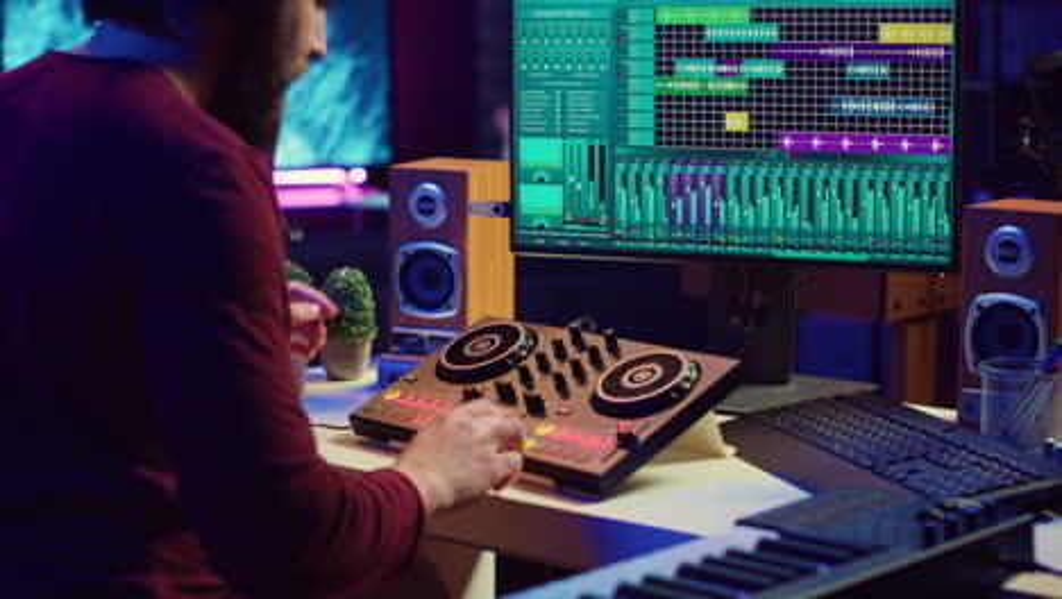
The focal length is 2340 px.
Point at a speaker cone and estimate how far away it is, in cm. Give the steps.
Location: (1004, 330)
Endpoints: (967, 334), (1044, 323)
Span in pixels = sqrt((1044 - 967)^2 + (334 - 323)^2) = 78 px
Actual span: about 8.2 cm
Depth = focal length * actual span / span in pixels = 2340 * 8.2 / 78 = 246.0 cm
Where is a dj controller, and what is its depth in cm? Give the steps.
Location: (559, 395)
Endpoints: (364, 405), (736, 386)
Span in pixels = sqrt((736 - 364)^2 + (405 - 386)^2) = 372 px
Actual span: about 37.3 cm
Depth = focal length * actual span / span in pixels = 2340 * 37.3 / 372 = 234.6 cm
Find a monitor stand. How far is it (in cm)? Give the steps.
Location: (768, 339)
Endpoints: (740, 266), (788, 402)
Span in pixels = sqrt((788 - 740)^2 + (402 - 266)^2) = 144 px
Actual span: about 16.1 cm
Depth = focal length * actual span / span in pixels = 2340 * 16.1 / 144 = 261.6 cm
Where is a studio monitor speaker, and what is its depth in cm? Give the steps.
Location: (448, 243)
Endpoints: (443, 334), (454, 159)
Span in pixels = sqrt((454 - 443)^2 + (334 - 159)^2) = 175 px
Actual span: about 20.8 cm
Depth = focal length * actual span / span in pixels = 2340 * 20.8 / 175 = 278.1 cm
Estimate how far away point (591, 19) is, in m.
2.61
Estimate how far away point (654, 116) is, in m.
2.59
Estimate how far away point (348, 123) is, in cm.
347.6
